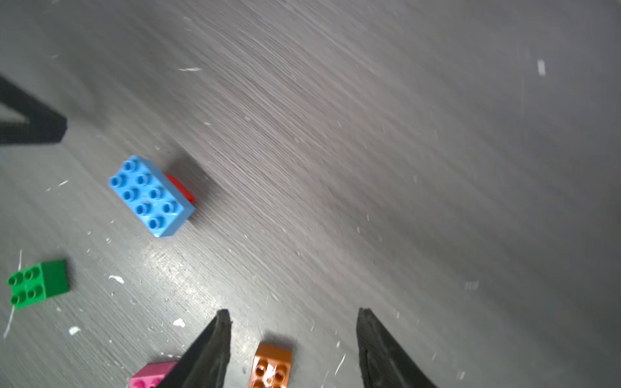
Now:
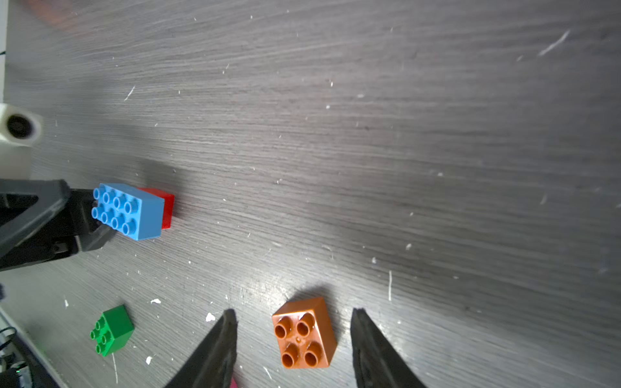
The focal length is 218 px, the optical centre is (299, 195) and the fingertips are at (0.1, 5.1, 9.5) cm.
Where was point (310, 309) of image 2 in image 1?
[287, 363]
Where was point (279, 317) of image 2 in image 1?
[259, 358]
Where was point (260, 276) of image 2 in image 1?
[247, 313]
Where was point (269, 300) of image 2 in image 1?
[246, 335]
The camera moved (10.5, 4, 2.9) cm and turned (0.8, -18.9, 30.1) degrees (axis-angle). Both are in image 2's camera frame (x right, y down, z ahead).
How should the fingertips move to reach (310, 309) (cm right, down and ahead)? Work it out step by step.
In image 1: (287, 363)
Lens distortion: small
Corrected for the turn = (287, 363) rotated by (-0.8, 18.9, -30.1) degrees = (457, 348)
Disparity in x = 457 - 310 = 147 px
Pixels from centre = 457 - 299 = 158 px
Depth = (focal length * move right - pixels from centre * move ahead) / disparity = (218 * 10.5 - 158 * 2.9) / 147 = (2289 - 458.2) / 147 = 1830.8 / 147 = 12.5 cm
Right of the camera ≈ 0.7 cm
Down from the camera ≈ 6.1 cm
From the fingertips = (right, down, depth) - fingertips = (0.7, 6.1, 12.5) - (0.1, 5.1, 9.5) = (0.6, 1.0, 3.0) cm
Between the fingers? no
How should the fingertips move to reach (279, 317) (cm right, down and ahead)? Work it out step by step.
In image 1: (259, 358)
Lens distortion: small
Corrected for the turn = (259, 358) rotated by (-0.8, 18.9, -30.1) degrees = (423, 351)
Disparity in x = 423 - 279 = 144 px
Pixels from centre = 423 - 299 = 124 px
Depth = (focal length * move right - pixels from centre * move ahead) / disparity = (218 * 10.5 - 124 * 2.9) / 144 = (2289 - 359.6) / 144 = 1929.4 / 144 = 13.4 cm
Right of the camera ≈ -1.2 cm
Down from the camera ≈ 7.0 cm
From the fingertips = (right, down, depth) - fingertips = (-1.2, 7.0, 13.4) - (0.1, 5.1, 9.5) = (-1.3, 1.9, 3.9) cm
Between the fingers? no
